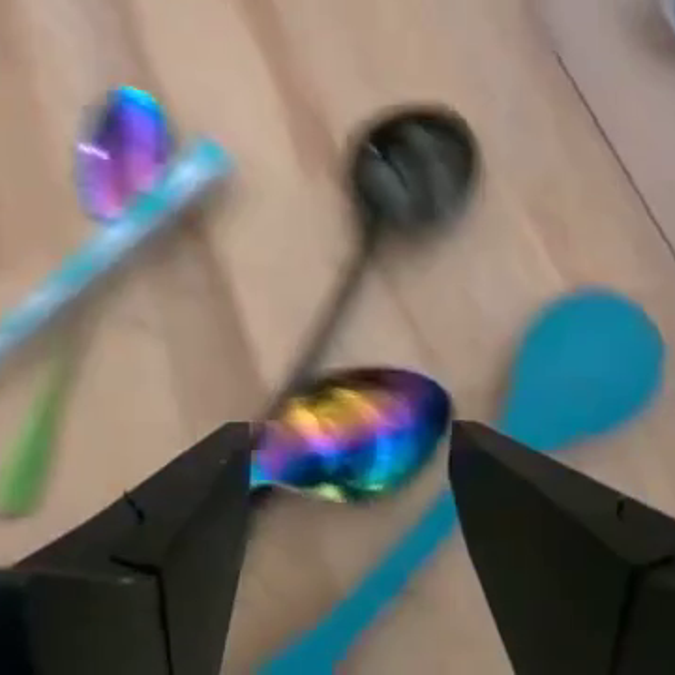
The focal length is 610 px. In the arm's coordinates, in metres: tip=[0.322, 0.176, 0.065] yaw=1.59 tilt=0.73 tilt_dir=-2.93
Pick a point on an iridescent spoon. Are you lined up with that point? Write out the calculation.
Iridescent spoon: at (351, 432)
Where the gripper would land if it went straight down: (365, 486)
Error right in the picture ≈ -0.004 m
Error up in the picture ≈ 0.015 m
Picture right, in the arm's axes = (cos(yaw), sin(yaw)) = (cos(1.59), sin(1.59)) = (-0.019, 1.000)
Picture up, in the arm's axes = (-sin(yaw), cos(yaw)) = (-1.000, -0.019)
Move = error right × picture right + error up × picture up = -0.004 × (-0.019, 1.000) + 0.015 × (-1.000, -0.019) = (-0.015, -0.004) m
New position = tip + move = (0.322, 0.176) + (-0.015, -0.004) = (0.307, 0.172) m
Length of the move = √((-0.015)² + (-0.004)²) = 0.016 m
Lined up (within 0.02 m)? 0.016 < 0.02, so yes
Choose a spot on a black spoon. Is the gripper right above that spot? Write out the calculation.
Black spoon: at (411, 167)
Where the gripper would land if it went straight down: (365, 486)
Error right in the picture ≈ 0.019 m
Error up in the picture ≈ 0.102 m
Picture right, in the arm's axes = (cos(yaw), sin(yaw)) = (cos(1.59), sin(1.59)) = (-0.019, 1.000)
Picture up, in the arm's axes = (-sin(yaw), cos(yaw)) = (-1.000, -0.019)
Move = error right × picture right + error up × picture up = 0.019 × (-0.019, 1.000) + 0.102 × (-1.000, -0.019) = (-0.102, 0.017) m
New position = tip + move = (0.322, 0.176) + (-0.102, 0.017) = (0.220, 0.193) m
Length of the move = √((-0.102)² + 0.017²) = 0.103 m
Lined up (within 0.02 m)? 0.103 ≥ 0.02, so no
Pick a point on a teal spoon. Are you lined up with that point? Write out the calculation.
Teal spoon: at (584, 368)
Where the gripper would land if it went straight down: (365, 486)
Error right in the picture ≈ 0.065 m
Error up in the picture ≈ 0.034 m
Picture right, in the arm's axes = (cos(yaw), sin(yaw)) = (cos(1.59), sin(1.59)) = (-0.019, 1.000)
Picture up, in the arm's axes = (-sin(yaw), cos(yaw)) = (-1.000, -0.019)
Move = error right × picture right + error up × picture up = 0.065 × (-0.019, 1.000) + 0.034 × (-1.000, -0.019) = (-0.035, 0.064) m
New position = tip + move = (0.322, 0.176) + (-0.035, 0.064) = (0.287, 0.240) m
Length of the move = √((-0.035)² + 0.064²) = 0.073 m
Lined up (within 0.02 m)? 0.073 ≥ 0.02, so no
